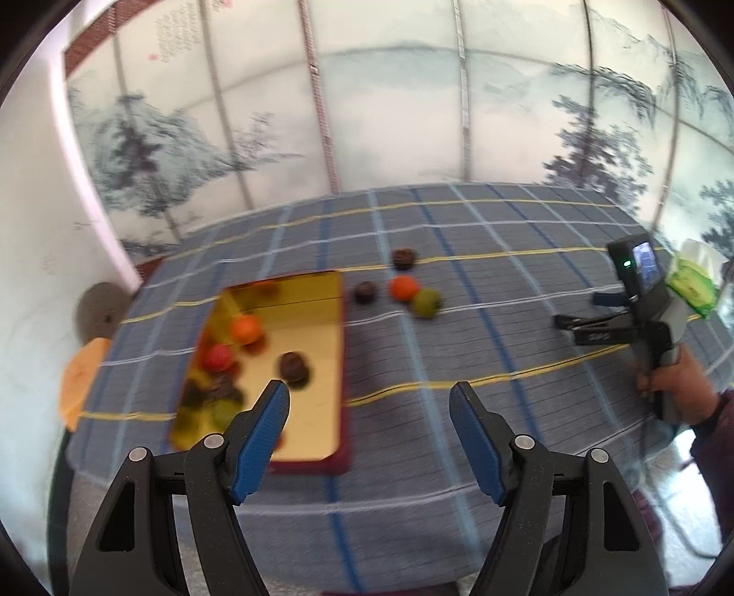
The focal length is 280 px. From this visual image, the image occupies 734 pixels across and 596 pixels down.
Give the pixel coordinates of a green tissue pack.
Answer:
[693, 284]

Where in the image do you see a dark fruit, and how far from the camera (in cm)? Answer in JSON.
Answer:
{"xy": [294, 366], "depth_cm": 29.4}

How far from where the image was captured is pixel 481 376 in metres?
0.277

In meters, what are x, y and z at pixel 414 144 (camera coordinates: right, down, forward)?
(0.164, -0.593, 0.872)

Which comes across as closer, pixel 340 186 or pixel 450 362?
pixel 450 362

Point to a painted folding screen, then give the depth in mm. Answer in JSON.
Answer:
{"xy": [390, 115], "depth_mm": 795}

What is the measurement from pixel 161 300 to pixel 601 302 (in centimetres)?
76.7

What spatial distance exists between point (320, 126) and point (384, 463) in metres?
0.995

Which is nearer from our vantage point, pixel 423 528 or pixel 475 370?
pixel 423 528

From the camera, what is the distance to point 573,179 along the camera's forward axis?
2.637 feet

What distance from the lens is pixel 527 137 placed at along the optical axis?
765mm

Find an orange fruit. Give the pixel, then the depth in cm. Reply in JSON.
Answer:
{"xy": [247, 329], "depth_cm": 33.1}

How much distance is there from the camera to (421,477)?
213 mm

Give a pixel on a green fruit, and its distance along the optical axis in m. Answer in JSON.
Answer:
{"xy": [425, 303], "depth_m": 0.331}

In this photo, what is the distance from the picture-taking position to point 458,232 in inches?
19.14

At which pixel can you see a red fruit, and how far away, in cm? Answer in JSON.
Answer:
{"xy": [218, 358], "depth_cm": 30.5}

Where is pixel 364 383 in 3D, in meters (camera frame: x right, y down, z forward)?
(-0.004, 0.077, 0.291)

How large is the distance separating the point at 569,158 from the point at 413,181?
0.641 m

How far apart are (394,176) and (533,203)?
554mm

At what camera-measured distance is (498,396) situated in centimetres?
25.7

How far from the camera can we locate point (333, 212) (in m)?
0.601

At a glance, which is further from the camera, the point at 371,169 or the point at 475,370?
the point at 371,169

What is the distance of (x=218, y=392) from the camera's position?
0.890 ft
